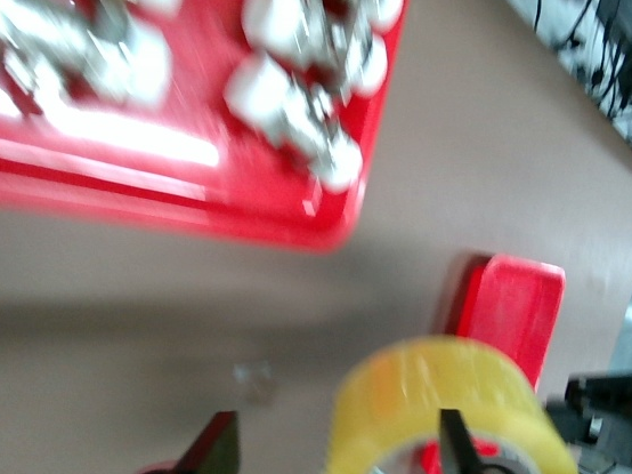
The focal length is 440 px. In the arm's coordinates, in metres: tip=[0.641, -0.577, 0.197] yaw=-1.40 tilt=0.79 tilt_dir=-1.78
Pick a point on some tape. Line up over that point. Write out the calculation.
Tape: at (393, 396)
Going straight down, the gripper lands at: (150, 278)
Error right in the image: about 0.044 m
Error up in the image: about -0.018 m
Image right, in the arm's axes = (cos(yaw), sin(yaw)) = (cos(-1.40), sin(-1.40)) = (0.170, -0.985)
Image up, in the arm's axes = (-sin(yaw), cos(yaw)) = (0.985, 0.170)
Move = error right * image right + error up * image up = 0.044 * (0.170, -0.985) + (-0.018) * (0.985, 0.170) = (-0.010, -0.046) m
Goal = tip + move = (0.641, -0.577) + (-0.010, -0.046) = (0.631, -0.623) m
Length of the move = sqrt((-0.010)^2 + (-0.046)^2) = 0.047 m
Lined up before the move (within 0.02 m)? 0.047 >= 0.02, so no
